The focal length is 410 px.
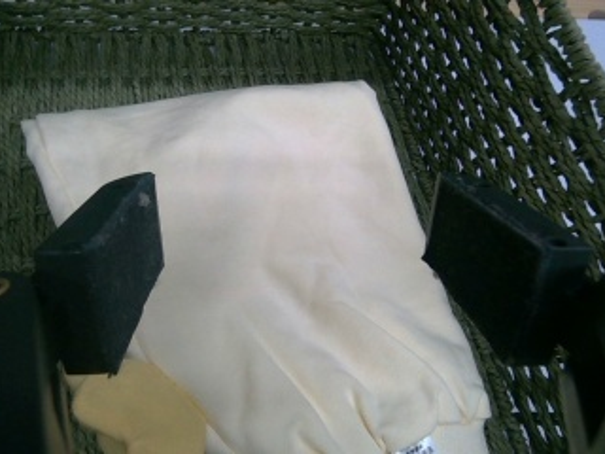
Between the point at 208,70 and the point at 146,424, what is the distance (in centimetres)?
20.6

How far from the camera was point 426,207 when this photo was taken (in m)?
0.253

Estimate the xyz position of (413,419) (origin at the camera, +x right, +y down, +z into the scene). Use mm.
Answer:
(43, 76, 165)

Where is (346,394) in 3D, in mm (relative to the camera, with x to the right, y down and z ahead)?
(17, 64, 158)

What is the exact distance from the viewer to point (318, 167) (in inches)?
7.78

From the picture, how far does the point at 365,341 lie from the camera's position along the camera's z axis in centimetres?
17.4

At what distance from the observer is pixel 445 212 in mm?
104

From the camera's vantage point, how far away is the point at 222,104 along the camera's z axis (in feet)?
0.619

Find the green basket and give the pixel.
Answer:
(524, 123)

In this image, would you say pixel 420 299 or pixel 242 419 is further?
pixel 420 299

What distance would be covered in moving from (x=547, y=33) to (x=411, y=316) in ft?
0.441

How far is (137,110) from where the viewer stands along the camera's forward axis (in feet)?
0.613

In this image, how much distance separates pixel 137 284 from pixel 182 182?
8.3cm

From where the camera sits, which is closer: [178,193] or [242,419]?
[242,419]

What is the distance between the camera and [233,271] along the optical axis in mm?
164

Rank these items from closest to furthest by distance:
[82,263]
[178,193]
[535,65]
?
1. [82,263]
2. [178,193]
3. [535,65]

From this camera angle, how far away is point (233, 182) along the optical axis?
6.94 inches

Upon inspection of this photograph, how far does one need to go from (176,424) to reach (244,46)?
23.0 centimetres
